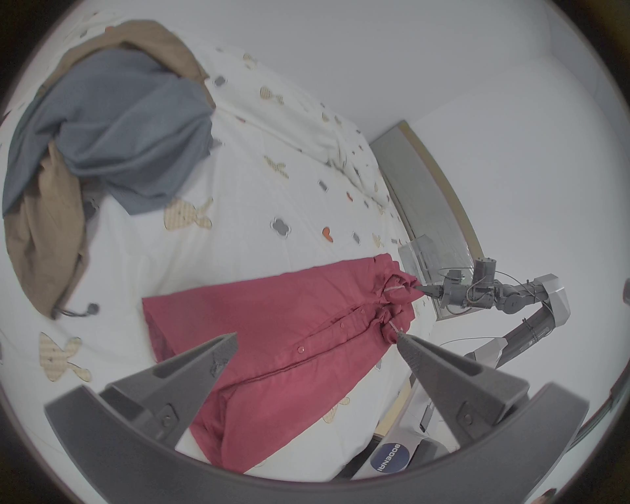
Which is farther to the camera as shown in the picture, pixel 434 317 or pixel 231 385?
pixel 434 317

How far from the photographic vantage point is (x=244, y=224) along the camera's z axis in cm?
27.2

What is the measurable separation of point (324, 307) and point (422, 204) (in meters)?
1.11

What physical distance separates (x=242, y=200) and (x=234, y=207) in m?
0.03

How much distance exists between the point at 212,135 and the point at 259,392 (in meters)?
0.46

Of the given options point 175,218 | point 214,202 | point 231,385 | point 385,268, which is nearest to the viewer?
point 231,385

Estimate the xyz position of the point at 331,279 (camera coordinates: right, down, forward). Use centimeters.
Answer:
(3.4, 5.4, 34.3)

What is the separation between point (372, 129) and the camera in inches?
43.76

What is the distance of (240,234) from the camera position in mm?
260

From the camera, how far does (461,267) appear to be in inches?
34.11

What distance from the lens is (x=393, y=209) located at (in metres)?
1.06

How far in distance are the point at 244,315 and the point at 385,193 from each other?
84.9cm

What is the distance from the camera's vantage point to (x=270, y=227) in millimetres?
308

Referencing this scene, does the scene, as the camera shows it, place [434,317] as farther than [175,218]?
Yes

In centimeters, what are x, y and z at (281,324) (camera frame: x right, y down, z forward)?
(-4.9, 10.3, 23.4)

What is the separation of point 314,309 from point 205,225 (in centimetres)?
21.7

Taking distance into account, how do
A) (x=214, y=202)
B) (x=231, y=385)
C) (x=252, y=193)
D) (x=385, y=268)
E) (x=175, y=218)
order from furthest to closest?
1. (x=385, y=268)
2. (x=252, y=193)
3. (x=214, y=202)
4. (x=175, y=218)
5. (x=231, y=385)

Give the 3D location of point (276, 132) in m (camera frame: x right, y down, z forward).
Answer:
(-0.117, -0.367, 0.443)

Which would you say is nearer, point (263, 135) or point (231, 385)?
point (231, 385)

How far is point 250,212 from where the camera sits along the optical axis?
28.8cm

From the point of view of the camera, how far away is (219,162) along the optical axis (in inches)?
10.61

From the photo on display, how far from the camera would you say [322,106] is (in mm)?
711
